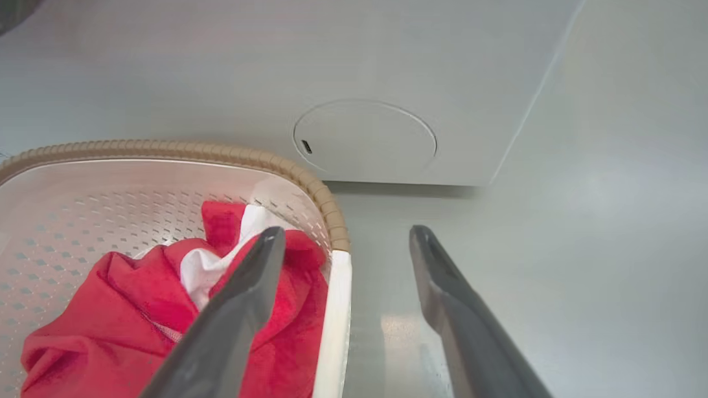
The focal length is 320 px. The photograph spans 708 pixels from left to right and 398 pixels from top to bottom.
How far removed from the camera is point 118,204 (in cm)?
26.8

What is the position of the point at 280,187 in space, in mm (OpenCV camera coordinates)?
(-48, -7, 210)

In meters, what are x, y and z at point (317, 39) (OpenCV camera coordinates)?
(-0.022, -0.096, 0.200)

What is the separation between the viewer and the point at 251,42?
8.07 inches

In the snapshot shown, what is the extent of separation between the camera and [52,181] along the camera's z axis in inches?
9.61

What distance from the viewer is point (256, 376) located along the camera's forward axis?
0.179 metres

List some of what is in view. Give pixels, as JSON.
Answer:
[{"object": "round cover", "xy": [365, 138]}, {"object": "handle", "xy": [333, 333]}]

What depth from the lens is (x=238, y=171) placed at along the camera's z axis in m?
0.220

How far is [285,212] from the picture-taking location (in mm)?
219

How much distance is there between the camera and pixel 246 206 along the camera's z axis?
22.9 centimetres

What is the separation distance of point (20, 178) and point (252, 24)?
211 millimetres

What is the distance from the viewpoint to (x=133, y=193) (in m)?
0.266

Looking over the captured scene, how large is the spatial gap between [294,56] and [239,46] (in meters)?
0.035
